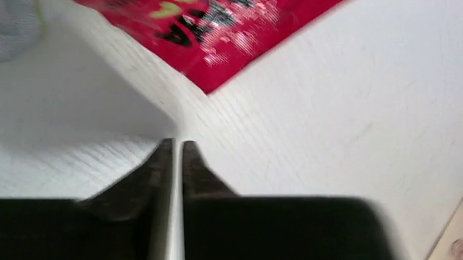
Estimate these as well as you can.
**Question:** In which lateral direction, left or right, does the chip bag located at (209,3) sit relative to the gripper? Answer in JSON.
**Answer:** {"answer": "right"}

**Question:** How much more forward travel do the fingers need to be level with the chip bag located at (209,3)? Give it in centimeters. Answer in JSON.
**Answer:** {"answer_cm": 1.4}

